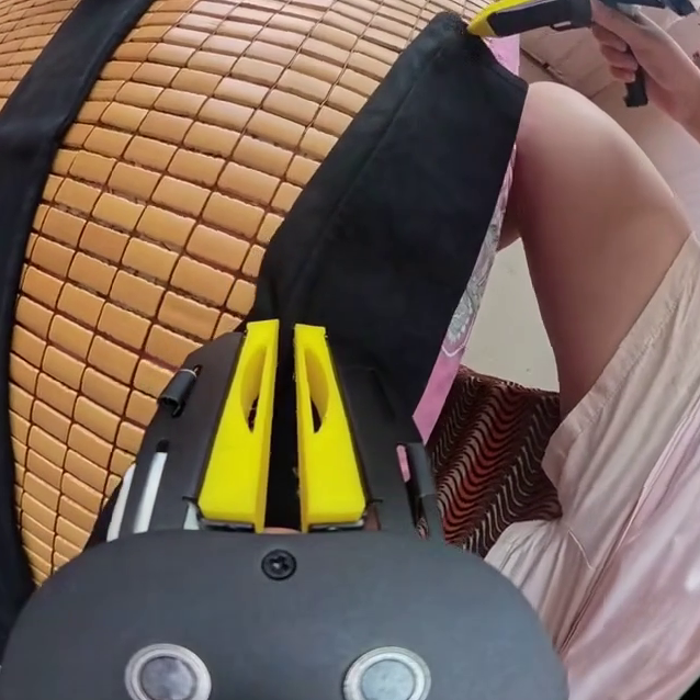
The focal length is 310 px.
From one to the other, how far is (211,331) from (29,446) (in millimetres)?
197

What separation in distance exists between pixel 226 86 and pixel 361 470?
26.7cm

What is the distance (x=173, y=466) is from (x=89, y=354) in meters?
0.175

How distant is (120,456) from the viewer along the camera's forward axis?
7.03 inches

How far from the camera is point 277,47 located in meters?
0.174

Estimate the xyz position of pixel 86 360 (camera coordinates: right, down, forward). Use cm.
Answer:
(-18.4, 1.1, 16.6)

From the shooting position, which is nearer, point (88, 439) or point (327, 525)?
point (327, 525)

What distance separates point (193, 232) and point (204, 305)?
0.167 ft

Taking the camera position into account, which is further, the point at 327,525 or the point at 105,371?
the point at 105,371

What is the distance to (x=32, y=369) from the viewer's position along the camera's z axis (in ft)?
0.506

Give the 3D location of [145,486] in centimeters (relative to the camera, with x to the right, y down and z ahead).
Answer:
(-4.6, 3.4, 5.8)

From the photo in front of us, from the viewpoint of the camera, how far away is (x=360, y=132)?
189 mm

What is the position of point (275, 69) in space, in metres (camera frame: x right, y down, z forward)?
(-0.048, -0.221, 0.177)

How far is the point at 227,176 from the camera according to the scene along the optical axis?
0.178 meters

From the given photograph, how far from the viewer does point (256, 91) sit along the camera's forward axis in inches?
6.91

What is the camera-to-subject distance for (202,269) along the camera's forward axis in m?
0.181

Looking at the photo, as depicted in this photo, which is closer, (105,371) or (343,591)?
(343,591)

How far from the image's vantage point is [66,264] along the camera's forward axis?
0.508 feet

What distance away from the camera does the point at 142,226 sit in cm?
16.7

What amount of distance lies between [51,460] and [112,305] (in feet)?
0.479

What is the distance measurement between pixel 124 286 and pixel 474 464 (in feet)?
1.535
